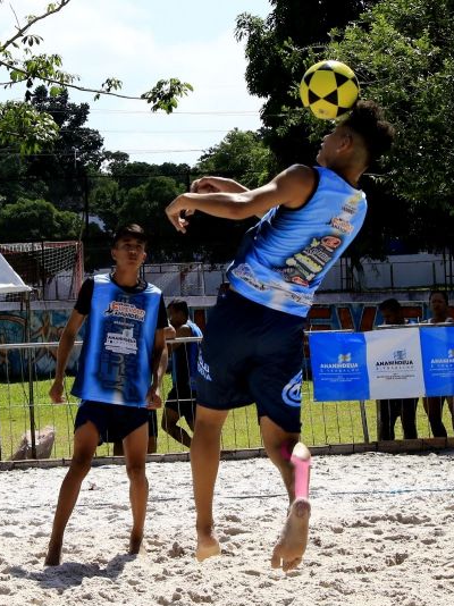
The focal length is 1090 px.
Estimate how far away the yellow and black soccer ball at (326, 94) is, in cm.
519.5
